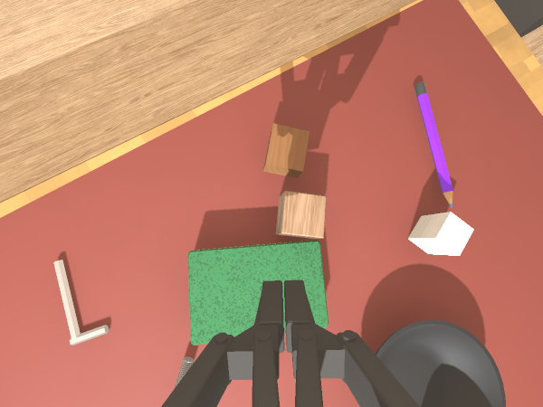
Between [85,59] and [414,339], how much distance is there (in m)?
1.376

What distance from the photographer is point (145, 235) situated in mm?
211

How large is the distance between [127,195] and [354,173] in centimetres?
19.7

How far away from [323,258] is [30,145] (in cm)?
122.6

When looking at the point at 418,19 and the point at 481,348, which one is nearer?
the point at 481,348

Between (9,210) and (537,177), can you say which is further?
(537,177)

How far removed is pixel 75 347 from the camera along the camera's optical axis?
0.193 meters

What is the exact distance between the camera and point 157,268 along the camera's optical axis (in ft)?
0.683

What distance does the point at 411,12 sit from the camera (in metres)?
0.276

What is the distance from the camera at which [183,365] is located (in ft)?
0.631

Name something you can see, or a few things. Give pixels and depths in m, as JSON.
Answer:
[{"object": "pencil", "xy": [434, 141], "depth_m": 0.247}, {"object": "bowl", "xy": [445, 371], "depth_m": 0.219}, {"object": "sponge", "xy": [240, 280], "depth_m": 0.191}, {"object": "hex key", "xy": [71, 310], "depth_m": 0.192}, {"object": "block", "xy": [301, 215], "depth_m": 0.196}]

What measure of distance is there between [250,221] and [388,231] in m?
0.125

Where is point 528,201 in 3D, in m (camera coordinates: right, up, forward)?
(0.255, 0.002, 0.259)

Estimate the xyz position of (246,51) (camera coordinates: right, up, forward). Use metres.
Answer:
(-0.107, 0.660, 1.137)

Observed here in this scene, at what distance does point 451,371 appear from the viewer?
0.715 feet

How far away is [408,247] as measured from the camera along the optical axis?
0.776 feet

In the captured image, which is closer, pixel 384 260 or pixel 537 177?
pixel 384 260

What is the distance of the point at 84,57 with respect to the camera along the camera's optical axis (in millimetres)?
1046
